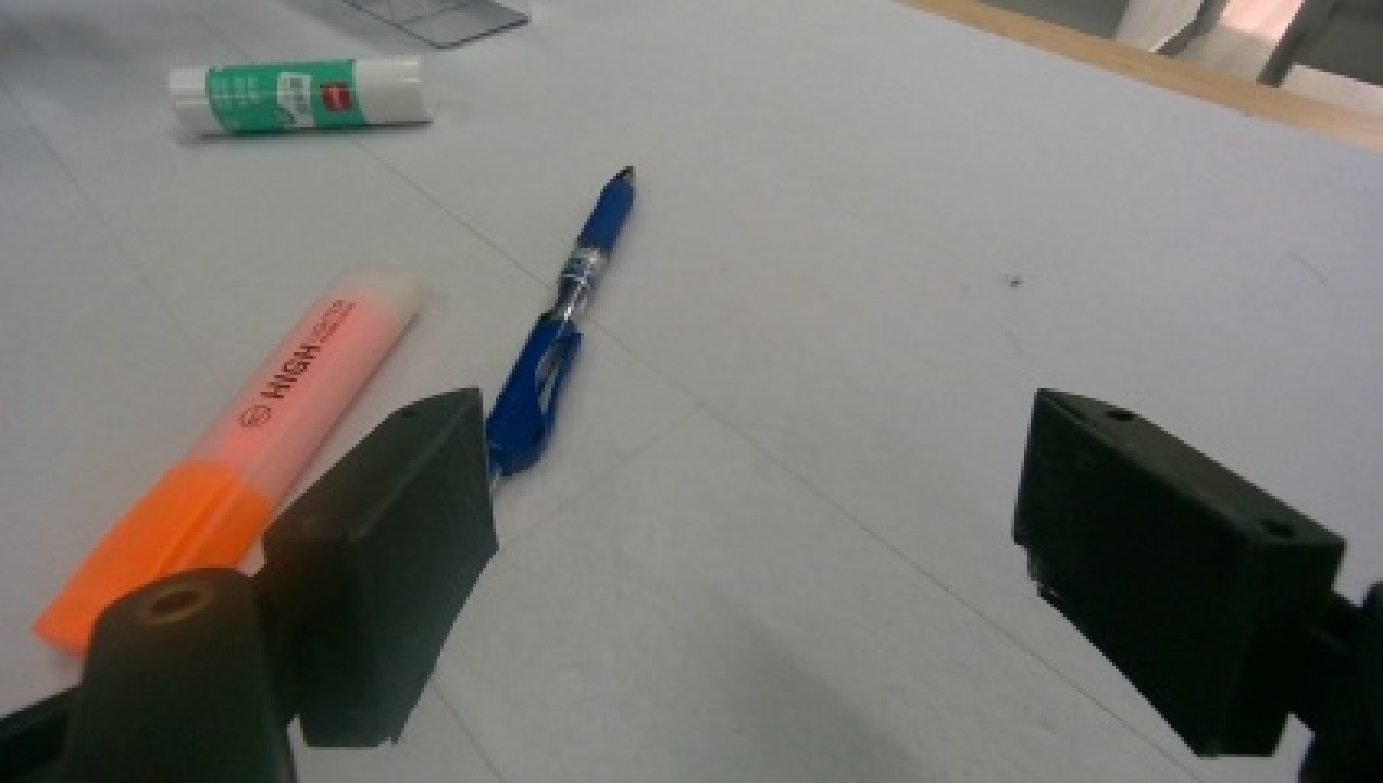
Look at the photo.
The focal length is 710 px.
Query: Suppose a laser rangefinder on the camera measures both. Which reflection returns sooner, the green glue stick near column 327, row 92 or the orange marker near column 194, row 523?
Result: the orange marker
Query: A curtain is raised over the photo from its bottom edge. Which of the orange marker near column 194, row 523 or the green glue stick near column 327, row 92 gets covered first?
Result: the orange marker
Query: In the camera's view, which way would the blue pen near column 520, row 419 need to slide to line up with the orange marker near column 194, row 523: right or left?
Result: left
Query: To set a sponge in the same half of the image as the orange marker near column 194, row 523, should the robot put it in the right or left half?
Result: left
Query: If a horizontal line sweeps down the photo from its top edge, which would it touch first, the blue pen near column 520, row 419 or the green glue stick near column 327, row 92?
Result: the green glue stick
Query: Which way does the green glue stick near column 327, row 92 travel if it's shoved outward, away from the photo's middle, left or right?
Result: left
